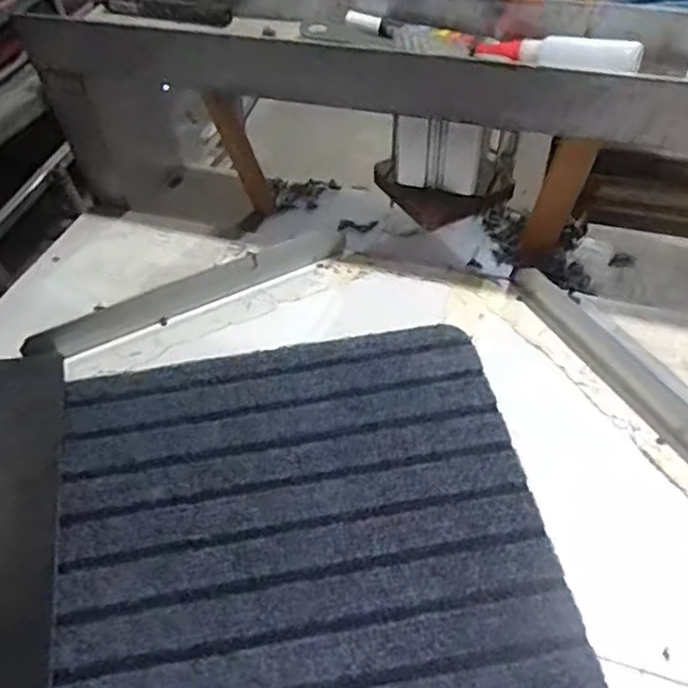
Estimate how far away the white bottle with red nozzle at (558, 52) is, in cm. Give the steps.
Endpoints: (476, 45), (642, 58)
Real span ~ 13.3 cm
Span in pixels = sqrt((642 - 476)**2 + (58 - 45)**2) = 167 px
Focal length ~ 620 px
Distance from the camera = focal length * real span / span in pixels = 620 * 13.3 / 167 = 49.4 cm
